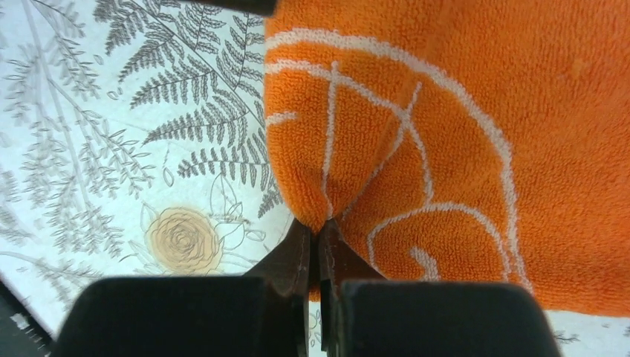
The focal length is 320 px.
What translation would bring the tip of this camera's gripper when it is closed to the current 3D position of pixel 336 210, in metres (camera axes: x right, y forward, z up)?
(0.009, -0.018, 0.006)

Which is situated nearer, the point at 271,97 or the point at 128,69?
the point at 271,97

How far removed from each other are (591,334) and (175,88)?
0.239m

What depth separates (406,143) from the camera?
129mm

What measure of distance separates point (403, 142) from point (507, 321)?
0.104m

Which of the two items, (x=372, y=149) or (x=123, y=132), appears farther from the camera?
(x=123, y=132)

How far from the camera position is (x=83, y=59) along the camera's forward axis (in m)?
0.151

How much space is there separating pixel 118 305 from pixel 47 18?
0.588ft

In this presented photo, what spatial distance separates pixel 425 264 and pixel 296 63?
99 mm

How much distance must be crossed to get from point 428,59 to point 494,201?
0.206ft

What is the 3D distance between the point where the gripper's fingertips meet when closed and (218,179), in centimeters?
5.3

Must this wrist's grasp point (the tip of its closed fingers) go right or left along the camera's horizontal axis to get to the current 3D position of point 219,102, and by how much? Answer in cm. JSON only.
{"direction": "left", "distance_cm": 4.5}

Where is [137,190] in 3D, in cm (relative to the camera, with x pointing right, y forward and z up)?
(-9.3, 16.6, -0.4)

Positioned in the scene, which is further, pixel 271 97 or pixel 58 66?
pixel 58 66

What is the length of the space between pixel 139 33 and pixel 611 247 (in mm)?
222

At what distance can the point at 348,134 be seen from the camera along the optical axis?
0.411 feet

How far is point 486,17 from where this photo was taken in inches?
4.57

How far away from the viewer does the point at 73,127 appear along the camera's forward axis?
6.31 inches

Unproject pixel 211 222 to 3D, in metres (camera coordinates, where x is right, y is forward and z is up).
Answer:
(-0.055, 0.166, -0.020)

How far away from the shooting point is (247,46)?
0.142 m

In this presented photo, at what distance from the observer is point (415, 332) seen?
30mm

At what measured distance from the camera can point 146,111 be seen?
154 millimetres

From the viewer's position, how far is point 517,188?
12.8 centimetres

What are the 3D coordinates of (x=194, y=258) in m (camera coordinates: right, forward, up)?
(-0.067, 0.173, -0.041)

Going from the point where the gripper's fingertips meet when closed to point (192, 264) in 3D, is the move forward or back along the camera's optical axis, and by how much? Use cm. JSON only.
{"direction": "forward", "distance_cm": 2.4}
